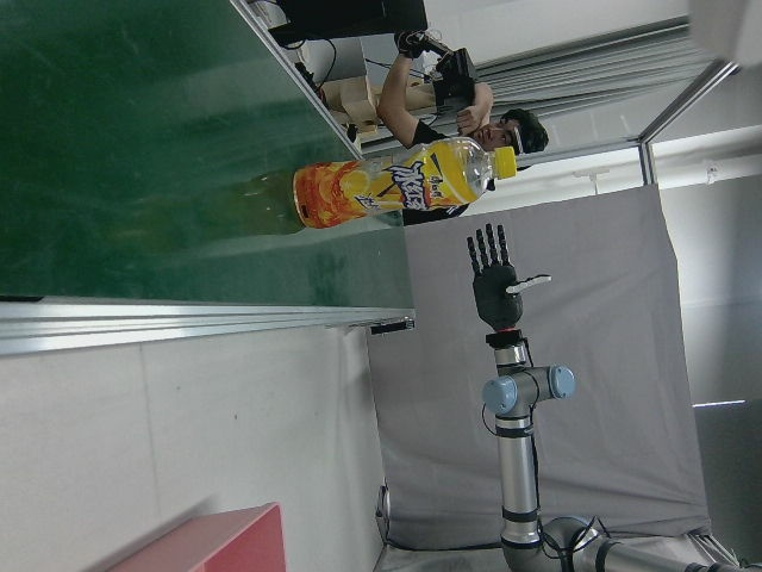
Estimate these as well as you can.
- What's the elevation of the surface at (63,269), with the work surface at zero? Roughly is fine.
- Relative to the work surface, the height of the surface at (63,269) is 0 in.
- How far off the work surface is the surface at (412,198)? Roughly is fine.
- Measured up from the work surface, the surface at (412,198) is at 5 in.
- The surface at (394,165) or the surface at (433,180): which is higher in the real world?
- Of the surface at (394,165) and the surface at (433,180), the surface at (433,180) is higher.
